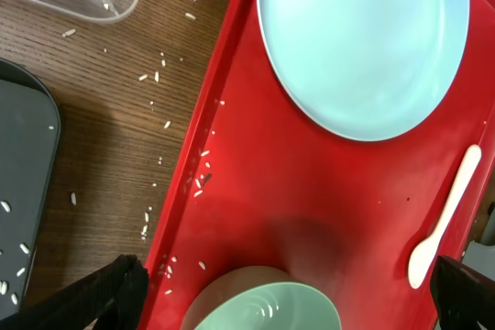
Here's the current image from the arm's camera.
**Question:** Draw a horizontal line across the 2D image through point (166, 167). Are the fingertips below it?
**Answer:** yes

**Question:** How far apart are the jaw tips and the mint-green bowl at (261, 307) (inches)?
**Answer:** 6.3

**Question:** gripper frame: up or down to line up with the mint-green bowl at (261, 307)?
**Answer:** down

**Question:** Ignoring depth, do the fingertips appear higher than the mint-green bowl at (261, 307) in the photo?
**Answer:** yes

